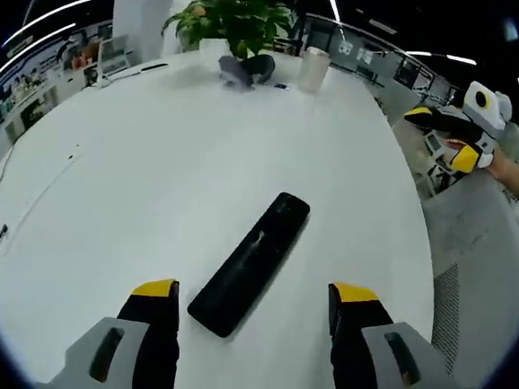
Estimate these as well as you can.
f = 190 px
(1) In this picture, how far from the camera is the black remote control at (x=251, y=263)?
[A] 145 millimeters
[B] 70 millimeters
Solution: [A]
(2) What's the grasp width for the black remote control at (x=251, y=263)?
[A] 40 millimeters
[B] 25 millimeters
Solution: [A]
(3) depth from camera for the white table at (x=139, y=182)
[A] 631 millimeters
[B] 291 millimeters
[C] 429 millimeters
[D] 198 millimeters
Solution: [D]
